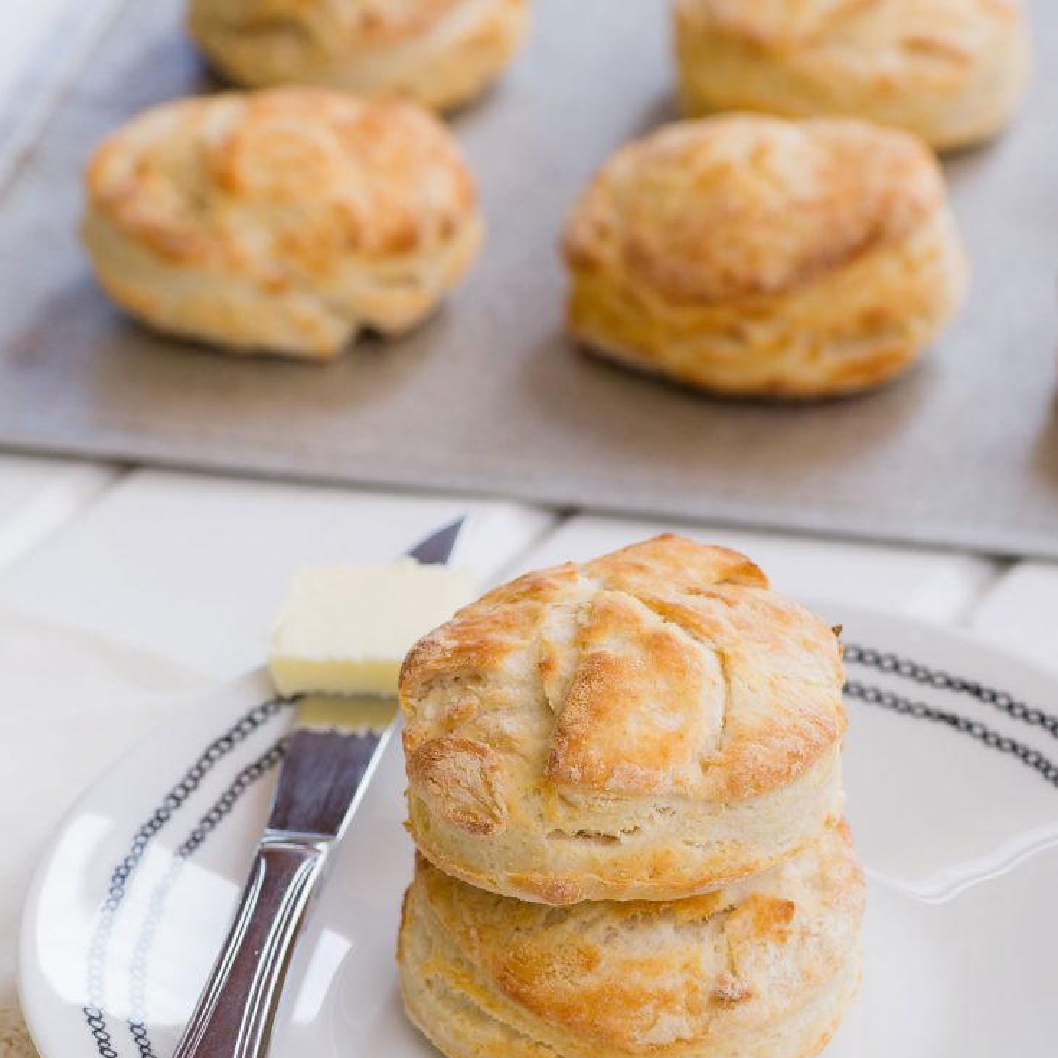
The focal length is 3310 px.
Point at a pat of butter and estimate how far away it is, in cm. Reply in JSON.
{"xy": [359, 624], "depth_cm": 67.5}
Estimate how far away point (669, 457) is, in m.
0.860
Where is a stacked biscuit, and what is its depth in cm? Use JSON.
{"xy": [629, 830], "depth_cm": 55.0}
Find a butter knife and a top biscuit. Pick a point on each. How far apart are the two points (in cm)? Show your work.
Butter knife: at (239, 1003), depth ≈ 58.1 cm
Top biscuit: at (624, 730), depth ≈ 55.0 cm
Difference in the image plane ≈ 8.1 cm
Depth difference = 58.1 − 55.0 = 3.1 cm
Total distance = √(difference in the image plane² + depth difference²) = √(8.1² + 3.1²) = 8.7 cm
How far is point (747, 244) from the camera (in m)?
0.868
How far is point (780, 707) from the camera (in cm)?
55.6
